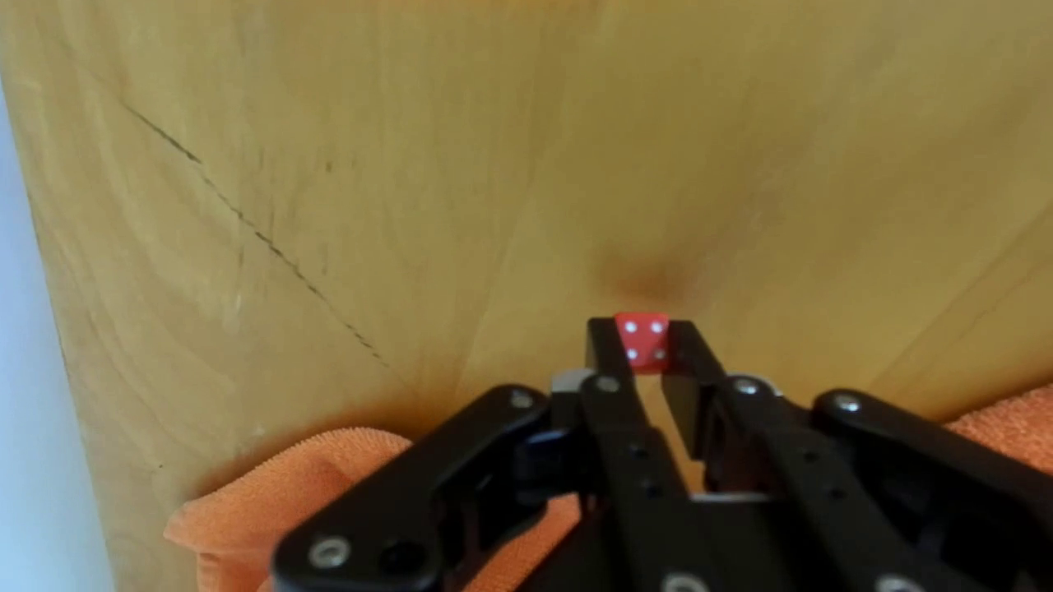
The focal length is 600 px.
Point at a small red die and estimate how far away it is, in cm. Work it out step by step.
Position in the image: (643, 338)
Edge pixels: (642, 313), (642, 374)
Size in pixels = 374 - 313 = 61 px
Real size ~ 1.7 cm
Depth = focal length * real size / size in pixels = 600 * 1.7 / 61 = 16.7 cm
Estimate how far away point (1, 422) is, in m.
0.27
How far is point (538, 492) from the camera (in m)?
0.12
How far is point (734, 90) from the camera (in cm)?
14.4
